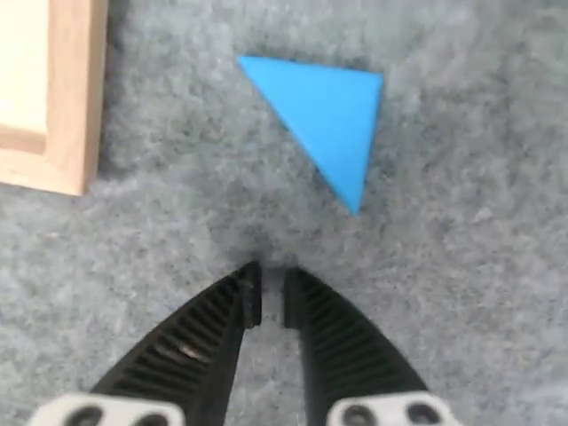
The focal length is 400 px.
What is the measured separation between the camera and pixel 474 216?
0.373 feet

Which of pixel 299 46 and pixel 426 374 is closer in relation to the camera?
pixel 299 46

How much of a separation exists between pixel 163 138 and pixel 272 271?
0.048 m

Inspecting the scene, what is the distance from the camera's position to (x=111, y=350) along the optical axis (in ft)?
0.413

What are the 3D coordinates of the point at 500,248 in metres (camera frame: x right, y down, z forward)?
(0.061, 0.010, 0.117)

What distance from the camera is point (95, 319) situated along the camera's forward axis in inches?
4.80

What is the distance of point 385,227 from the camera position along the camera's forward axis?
11.4 cm

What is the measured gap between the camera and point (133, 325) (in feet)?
0.404

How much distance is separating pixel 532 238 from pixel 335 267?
0.057m

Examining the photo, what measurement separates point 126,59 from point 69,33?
1.4 centimetres

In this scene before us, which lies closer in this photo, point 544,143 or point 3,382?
point 544,143

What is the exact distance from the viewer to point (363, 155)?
9.7cm

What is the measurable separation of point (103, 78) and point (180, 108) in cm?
1.9

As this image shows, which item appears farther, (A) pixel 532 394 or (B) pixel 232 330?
(A) pixel 532 394

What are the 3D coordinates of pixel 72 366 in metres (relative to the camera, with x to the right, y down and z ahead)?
(-0.070, 0.048, 0.127)

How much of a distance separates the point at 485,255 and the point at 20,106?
0.131m

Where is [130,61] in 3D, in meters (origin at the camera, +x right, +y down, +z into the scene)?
(-0.040, -0.037, 0.098)

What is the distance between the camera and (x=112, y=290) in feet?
0.390

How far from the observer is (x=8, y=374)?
0.128 m

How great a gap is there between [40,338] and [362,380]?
3.96 inches

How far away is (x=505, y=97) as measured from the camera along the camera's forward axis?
4.05 inches
